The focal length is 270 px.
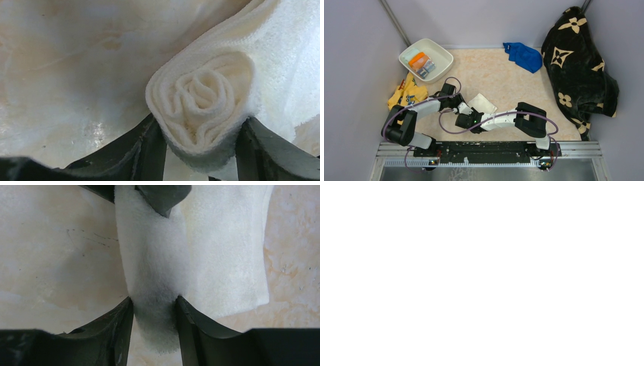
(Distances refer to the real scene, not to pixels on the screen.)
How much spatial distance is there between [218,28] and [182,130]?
0.172 feet

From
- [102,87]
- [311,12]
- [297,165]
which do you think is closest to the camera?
[297,165]

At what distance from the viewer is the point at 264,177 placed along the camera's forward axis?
0.073m

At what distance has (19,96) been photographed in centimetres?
11.0

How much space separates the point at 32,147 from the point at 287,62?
139 millimetres

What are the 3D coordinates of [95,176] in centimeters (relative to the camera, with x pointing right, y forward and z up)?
(-1.1, 5.1, -1.5)

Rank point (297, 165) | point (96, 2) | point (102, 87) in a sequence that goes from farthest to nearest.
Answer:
point (102, 87) → point (96, 2) → point (297, 165)

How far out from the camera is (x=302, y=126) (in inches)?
11.40

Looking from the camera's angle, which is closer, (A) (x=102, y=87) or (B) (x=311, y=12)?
(A) (x=102, y=87)

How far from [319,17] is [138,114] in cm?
12.1

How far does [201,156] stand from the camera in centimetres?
12.5

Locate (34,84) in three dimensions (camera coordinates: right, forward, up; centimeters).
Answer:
(-4.6, 10.9, 0.3)

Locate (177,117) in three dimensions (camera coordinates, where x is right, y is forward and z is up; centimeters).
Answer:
(0.8, 12.6, -1.2)

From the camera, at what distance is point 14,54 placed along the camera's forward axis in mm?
99

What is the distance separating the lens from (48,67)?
0.352 ft

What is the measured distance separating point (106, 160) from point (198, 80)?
0.202 ft

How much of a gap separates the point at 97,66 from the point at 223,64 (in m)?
0.058

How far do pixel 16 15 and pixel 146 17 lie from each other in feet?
0.148

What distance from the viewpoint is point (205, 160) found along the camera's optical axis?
12.9 centimetres

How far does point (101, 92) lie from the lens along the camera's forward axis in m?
0.126

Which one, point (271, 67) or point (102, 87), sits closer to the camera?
point (102, 87)

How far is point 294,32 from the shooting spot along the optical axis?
0.145 meters
